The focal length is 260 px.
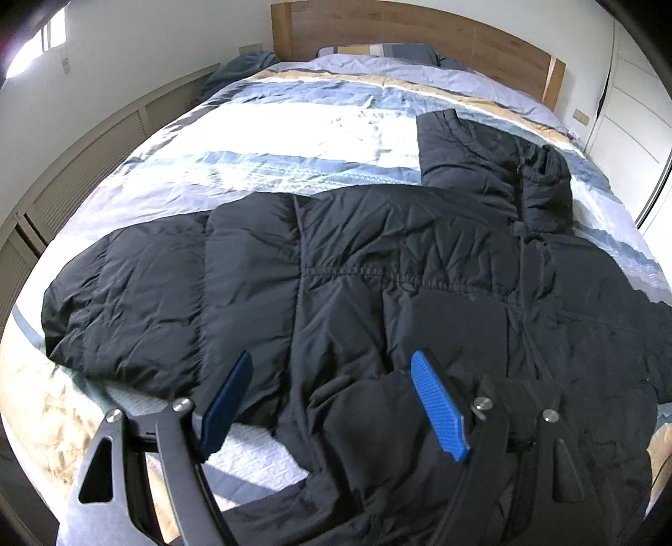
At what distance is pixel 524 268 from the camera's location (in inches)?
7.94

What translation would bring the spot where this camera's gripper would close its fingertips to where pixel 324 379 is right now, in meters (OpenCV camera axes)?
(-0.006, 0.022, 0.014)

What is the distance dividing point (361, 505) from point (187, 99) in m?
1.650

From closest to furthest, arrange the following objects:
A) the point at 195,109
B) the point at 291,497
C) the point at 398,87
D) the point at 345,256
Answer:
the point at 291,497 < the point at 345,256 < the point at 195,109 < the point at 398,87

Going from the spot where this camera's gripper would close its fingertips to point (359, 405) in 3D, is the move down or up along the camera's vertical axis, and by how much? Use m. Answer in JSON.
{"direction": "down", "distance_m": 0.031}

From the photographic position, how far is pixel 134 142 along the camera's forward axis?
0.769m

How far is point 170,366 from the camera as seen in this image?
0.462ft

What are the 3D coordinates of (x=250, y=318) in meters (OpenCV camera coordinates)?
(-0.056, 0.024, 0.166)

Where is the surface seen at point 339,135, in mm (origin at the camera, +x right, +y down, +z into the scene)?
(8, -268, 418)

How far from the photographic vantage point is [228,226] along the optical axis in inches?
8.43

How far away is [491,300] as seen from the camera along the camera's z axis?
0.601 feet

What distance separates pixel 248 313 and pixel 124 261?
0.146 meters

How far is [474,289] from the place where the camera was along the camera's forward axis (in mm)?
190

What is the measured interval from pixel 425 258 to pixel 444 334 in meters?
0.066

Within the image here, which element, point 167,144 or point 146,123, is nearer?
point 167,144

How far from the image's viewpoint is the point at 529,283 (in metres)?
0.195

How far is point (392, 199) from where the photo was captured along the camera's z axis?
22.9 centimetres

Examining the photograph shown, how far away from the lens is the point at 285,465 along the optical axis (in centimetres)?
14.5

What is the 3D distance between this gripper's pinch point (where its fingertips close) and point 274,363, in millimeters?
45

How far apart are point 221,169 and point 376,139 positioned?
27.3 cm

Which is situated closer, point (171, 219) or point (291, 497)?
point (291, 497)

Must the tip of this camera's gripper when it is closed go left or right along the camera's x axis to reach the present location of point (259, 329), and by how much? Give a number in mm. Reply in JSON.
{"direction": "left", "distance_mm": 49}

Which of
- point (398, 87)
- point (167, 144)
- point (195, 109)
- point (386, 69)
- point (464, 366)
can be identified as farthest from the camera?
point (386, 69)

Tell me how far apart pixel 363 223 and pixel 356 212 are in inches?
0.58

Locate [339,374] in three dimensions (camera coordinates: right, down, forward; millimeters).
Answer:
(3, 54, 146)

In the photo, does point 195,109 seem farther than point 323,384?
Yes

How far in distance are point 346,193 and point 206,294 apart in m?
0.156
